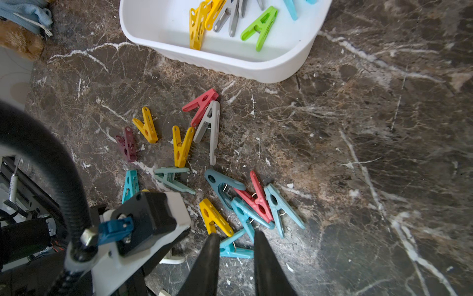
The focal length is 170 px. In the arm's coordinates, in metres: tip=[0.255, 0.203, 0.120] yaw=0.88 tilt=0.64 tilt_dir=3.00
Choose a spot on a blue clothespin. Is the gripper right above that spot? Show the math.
Blue clothespin: pixel (278, 204)
Spot straight below the gripper: (268, 201)
Gap right in the image: about 0.011 m
Gap up in the image: about -0.001 m
Image right, in the arm's axes = (cos(yaw), sin(yaw)) = (cos(0.88), sin(0.88)) = (0.637, 0.771)
Image up, in the arm's axes = (-sin(yaw), cos(yaw)) = (-0.771, 0.637)
Move = gap right * image right + gap up * image up = 0.011 * (0.637, 0.771) + (-0.001) * (-0.771, 0.637) = (0.008, 0.008) m
New position = tip + move = (0.255, 0.203) + (0.008, 0.008) = (0.263, 0.211) m
Length of the move = sqrt(0.008^2 + 0.008^2) = 0.011 m
Lined up (within 0.02 m)? 0.011 < 0.02, so yes
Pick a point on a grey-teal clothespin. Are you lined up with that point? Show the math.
Grey-teal clothespin: pixel (211, 120)
Spot straight below the gripper: (268, 201)
Gap right in the image: about -0.072 m
Gap up in the image: about 0.091 m
Image right, in the arm's axes = (cos(yaw), sin(yaw)) = (cos(0.88), sin(0.88)) = (0.637, 0.771)
Image up, in the arm's axes = (-sin(yaw), cos(yaw)) = (-0.771, 0.637)
Move = gap right * image right + gap up * image up = -0.072 * (0.637, 0.771) + 0.091 * (-0.771, 0.637) = (-0.116, 0.002) m
New position = tip + move = (0.255, 0.203) + (-0.116, 0.002) = (0.139, 0.205) m
Length of the move = sqrt((-0.116)^2 + 0.002^2) = 0.116 m
Lined up (within 0.02 m)? 0.116 >= 0.02, so no
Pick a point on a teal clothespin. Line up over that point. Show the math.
Teal clothespin: pixel (165, 174)
Spot straight below the gripper: (268, 201)
Gap right in the image: about -0.148 m
Gap up in the image: about 0.025 m
Image right, in the arm's axes = (cos(yaw), sin(yaw)) = (cos(0.88), sin(0.88)) = (0.637, 0.771)
Image up, in the arm's axes = (-sin(yaw), cos(yaw)) = (-0.771, 0.637)
Move = gap right * image right + gap up * image up = -0.148 * (0.637, 0.771) + 0.025 * (-0.771, 0.637) = (-0.114, -0.098) m
New position = tip + move = (0.255, 0.203) + (-0.114, -0.098) = (0.141, 0.105) m
Length of the move = sqrt((-0.114)^2 + (-0.098)^2) = 0.150 m
Lined up to begin with (within 0.02 m)? 0.150 >= 0.02, so no
